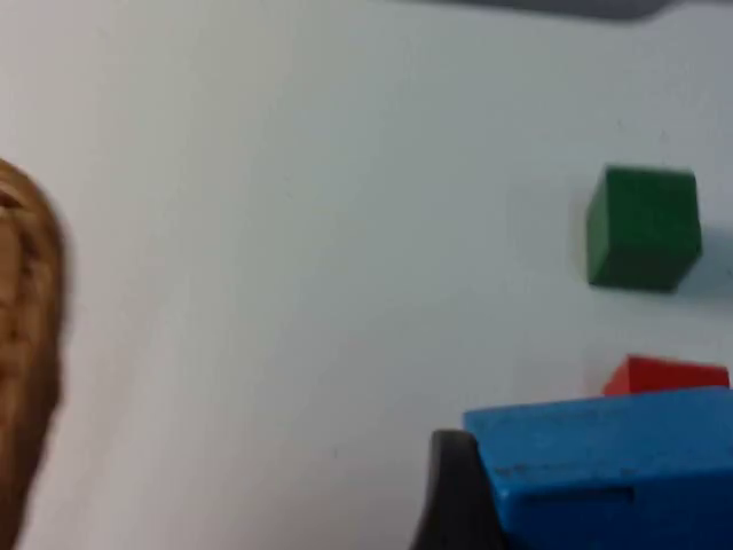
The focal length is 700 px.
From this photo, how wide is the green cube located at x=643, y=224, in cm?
roughly 6.4 cm
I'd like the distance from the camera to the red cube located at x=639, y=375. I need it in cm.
Somewhere near 34.4 cm.
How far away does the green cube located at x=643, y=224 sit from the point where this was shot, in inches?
That's 14.6 in.
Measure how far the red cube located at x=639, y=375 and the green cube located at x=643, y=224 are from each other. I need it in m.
Estimated: 0.083 m.
